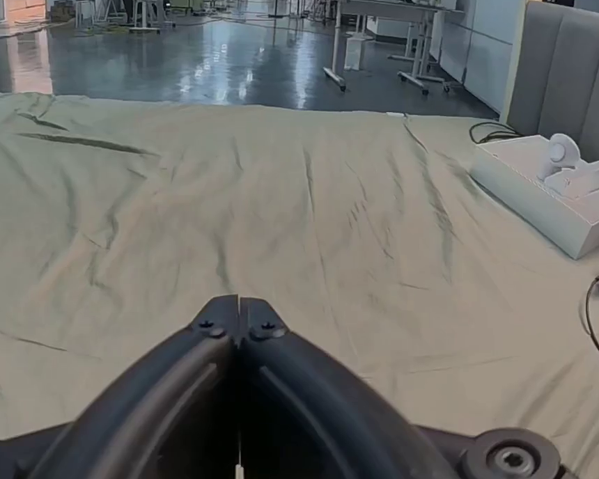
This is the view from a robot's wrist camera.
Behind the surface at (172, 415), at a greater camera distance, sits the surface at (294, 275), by 40 cm.
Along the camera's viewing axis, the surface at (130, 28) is 486 cm out.
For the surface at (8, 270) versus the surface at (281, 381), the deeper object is the surface at (8, 270).
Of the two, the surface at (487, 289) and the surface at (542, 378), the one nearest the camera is the surface at (542, 378).
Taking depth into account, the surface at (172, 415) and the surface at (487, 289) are 49 cm apart.
